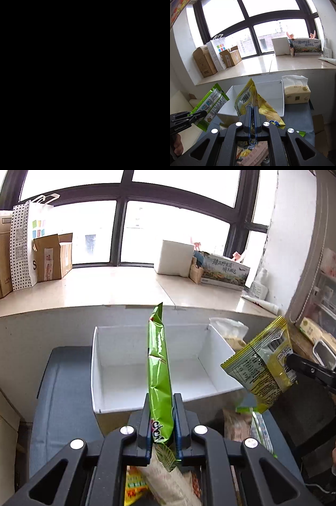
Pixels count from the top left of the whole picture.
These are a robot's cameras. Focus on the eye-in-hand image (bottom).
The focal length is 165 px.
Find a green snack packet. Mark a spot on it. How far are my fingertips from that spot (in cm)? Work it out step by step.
Where the fingertips would meet: at (163, 398), depth ≈ 13.1 cm
Green snack packet: at (159, 363), depth ≈ 11.6 cm
Ahead = object depth − fingertip depth = 11.6 − 13.1 = -1.5 cm
Right of the fingertips ≈ -0.3 cm
Down from the fingertips ≈ -2.9 cm
Distance = √(ahead² + right² + down²) = √((-1.5)² + (-0.3)² + (-2.9)²) = 3.3 cm
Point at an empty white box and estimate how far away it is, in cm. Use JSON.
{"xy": [124, 379], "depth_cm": 38.3}
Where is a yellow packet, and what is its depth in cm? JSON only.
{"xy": [260, 363], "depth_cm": 17.4}
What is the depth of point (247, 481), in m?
0.047
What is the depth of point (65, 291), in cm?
45.0
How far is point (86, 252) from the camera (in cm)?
71.8
